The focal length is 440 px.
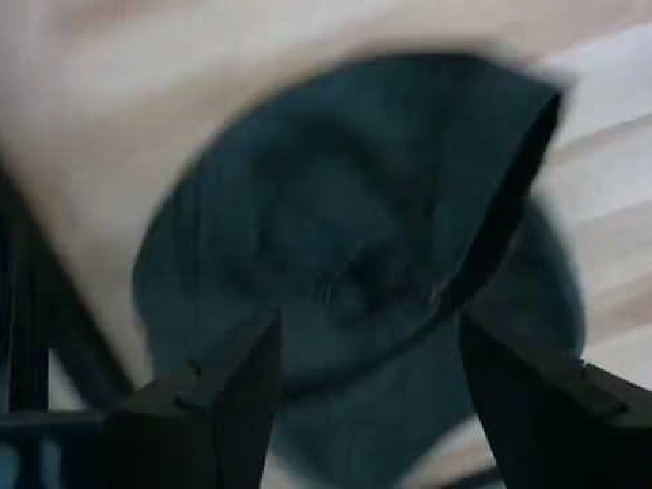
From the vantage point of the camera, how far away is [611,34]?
209 mm

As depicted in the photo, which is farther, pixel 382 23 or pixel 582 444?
pixel 382 23

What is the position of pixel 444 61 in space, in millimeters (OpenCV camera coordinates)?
(55, -84, 202)

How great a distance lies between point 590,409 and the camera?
0.060 meters

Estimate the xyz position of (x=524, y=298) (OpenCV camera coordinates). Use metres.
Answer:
(0.111, 0.030, 0.243)

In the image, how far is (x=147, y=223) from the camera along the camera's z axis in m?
0.222

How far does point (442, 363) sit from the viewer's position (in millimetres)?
244

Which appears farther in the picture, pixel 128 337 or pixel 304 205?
pixel 128 337

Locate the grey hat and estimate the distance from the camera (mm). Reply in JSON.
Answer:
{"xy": [347, 258], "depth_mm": 223}

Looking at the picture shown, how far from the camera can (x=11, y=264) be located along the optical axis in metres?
0.200

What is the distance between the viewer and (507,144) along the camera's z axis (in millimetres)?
205

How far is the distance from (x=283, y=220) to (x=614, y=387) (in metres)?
0.168

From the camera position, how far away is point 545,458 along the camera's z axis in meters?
0.071

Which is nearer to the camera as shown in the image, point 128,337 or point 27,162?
point 27,162

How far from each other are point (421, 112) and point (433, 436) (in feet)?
0.612

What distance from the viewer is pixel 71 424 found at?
0.118 feet

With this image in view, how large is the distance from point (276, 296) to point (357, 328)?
0.046 metres

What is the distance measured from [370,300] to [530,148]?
0.107 meters
